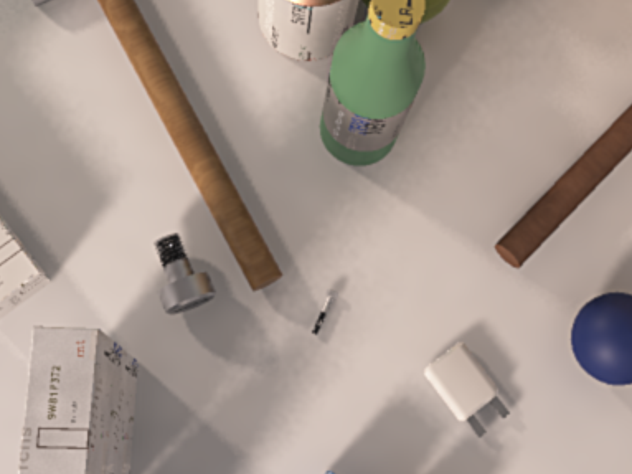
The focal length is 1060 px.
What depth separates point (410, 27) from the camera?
581 millimetres

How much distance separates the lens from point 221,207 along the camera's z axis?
2.506ft

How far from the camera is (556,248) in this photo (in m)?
0.80

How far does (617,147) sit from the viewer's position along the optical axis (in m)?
0.79

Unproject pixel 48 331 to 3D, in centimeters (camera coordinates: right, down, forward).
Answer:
(-14.1, 5.0, 56.9)

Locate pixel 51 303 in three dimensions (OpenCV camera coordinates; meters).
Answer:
(-0.189, 0.047, 0.768)

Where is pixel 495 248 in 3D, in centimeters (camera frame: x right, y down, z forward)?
(13.5, 0.9, 78.7)

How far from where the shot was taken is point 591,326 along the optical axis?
0.73m

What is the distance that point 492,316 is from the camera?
2.572ft

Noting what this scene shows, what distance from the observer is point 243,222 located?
763 mm

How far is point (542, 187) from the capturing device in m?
0.81

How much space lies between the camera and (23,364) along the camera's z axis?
758 millimetres
